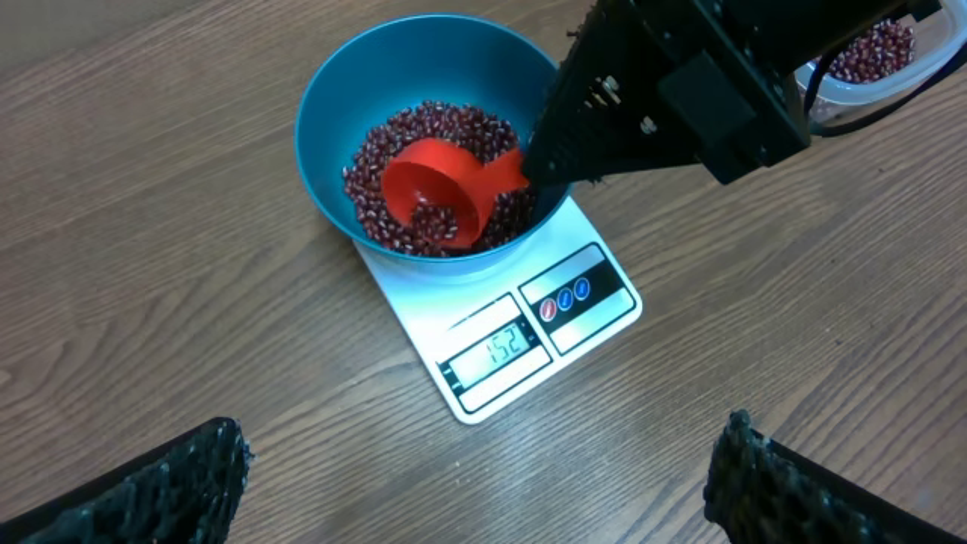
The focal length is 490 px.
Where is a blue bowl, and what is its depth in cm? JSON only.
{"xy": [455, 59], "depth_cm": 33.4}
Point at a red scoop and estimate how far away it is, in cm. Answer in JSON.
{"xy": [434, 176], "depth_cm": 25.5}
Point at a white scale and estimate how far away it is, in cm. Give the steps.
Position in the image: (502, 324)
Edges: (410, 338), (594, 230)
Span in pixels = sqrt((594 - 410)**2 + (338 - 230)**2) = 213 px
Physical span ~ 15.1 cm
Distance = focal length * physical span / span in pixels = 490 * 15.1 / 213 = 34.7 cm
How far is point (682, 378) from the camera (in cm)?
34.5
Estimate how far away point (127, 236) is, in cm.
36.3
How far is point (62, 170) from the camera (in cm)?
37.9
